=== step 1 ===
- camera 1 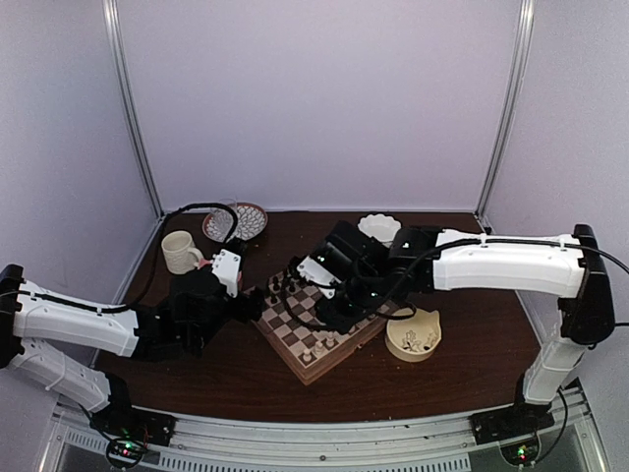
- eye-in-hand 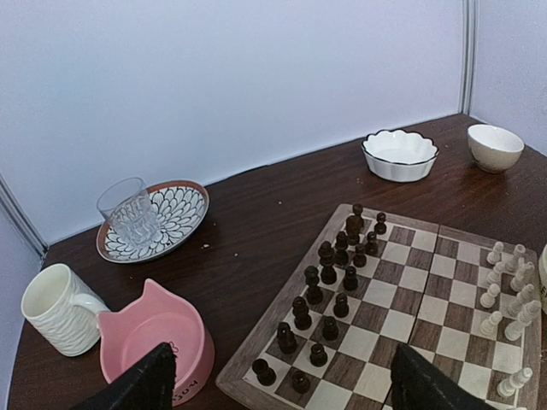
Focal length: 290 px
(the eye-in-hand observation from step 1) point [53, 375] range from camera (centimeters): 26
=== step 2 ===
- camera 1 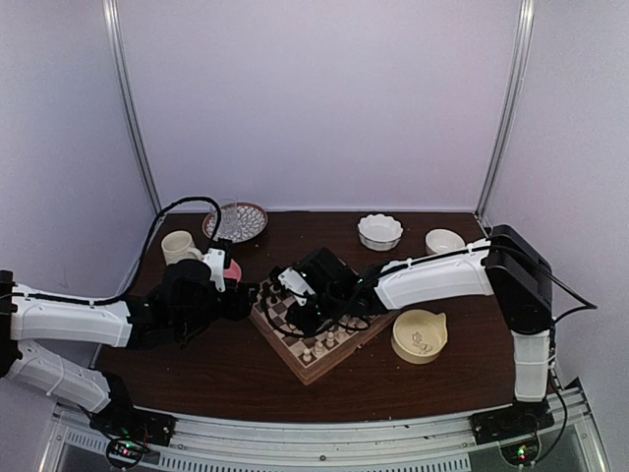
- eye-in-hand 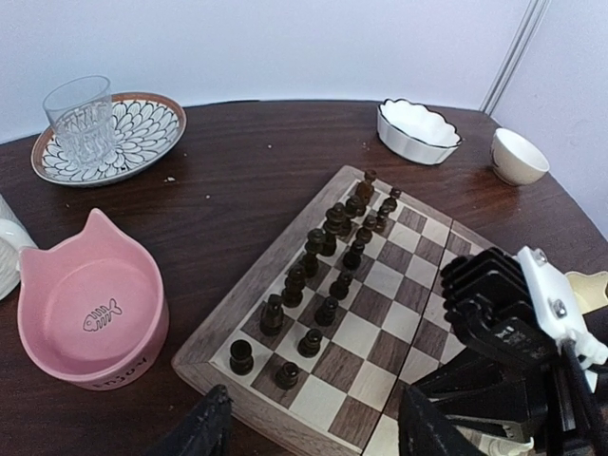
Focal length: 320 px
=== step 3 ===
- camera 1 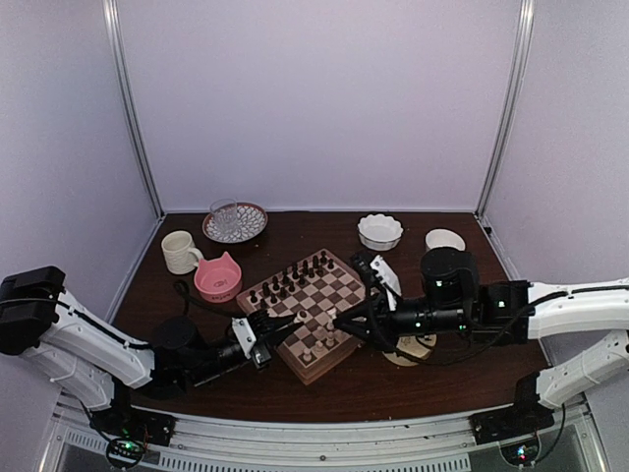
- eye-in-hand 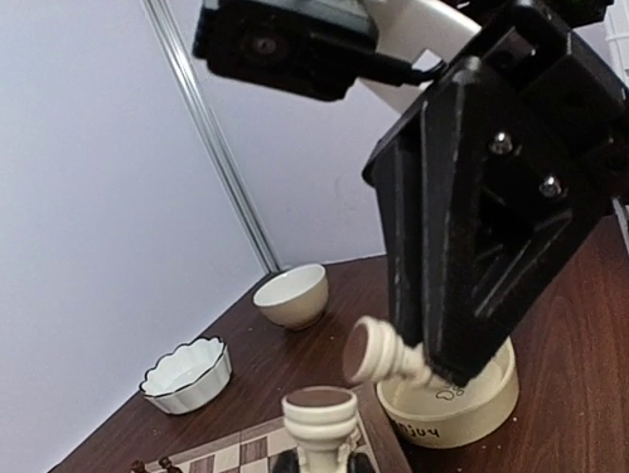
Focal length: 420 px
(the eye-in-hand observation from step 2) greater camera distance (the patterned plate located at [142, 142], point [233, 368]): patterned plate located at [142, 142]
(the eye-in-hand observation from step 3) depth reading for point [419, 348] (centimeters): 10
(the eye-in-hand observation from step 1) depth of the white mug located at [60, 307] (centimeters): 25
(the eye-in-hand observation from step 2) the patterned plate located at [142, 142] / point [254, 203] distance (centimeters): 18
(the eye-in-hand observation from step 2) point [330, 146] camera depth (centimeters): 44
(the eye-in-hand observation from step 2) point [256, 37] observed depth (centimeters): 43
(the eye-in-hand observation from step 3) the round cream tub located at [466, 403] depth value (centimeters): 31
